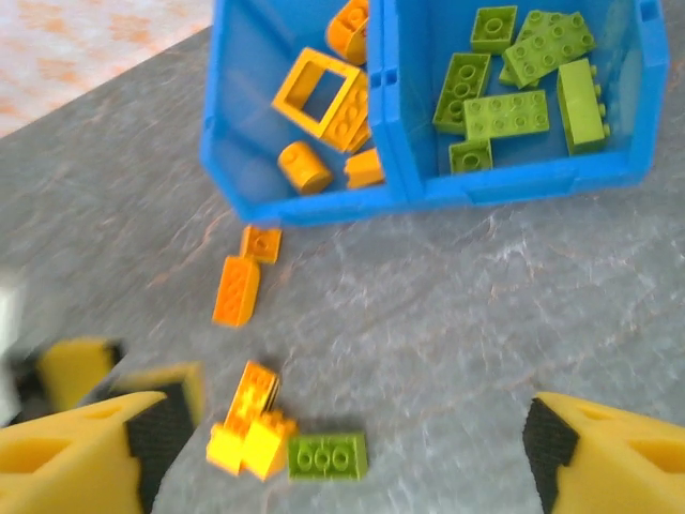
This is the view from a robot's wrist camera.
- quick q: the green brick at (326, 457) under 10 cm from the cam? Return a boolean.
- false
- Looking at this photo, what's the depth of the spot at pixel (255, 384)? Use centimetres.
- Somewhere near 37.5 cm.
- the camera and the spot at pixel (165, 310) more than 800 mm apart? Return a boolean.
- false
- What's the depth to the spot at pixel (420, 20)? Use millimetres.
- 347 mm or so.
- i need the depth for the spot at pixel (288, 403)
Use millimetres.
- Roughly 379 mm from the viewpoint.
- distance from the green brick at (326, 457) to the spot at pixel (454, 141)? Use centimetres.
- Straight line: 28.5 cm.
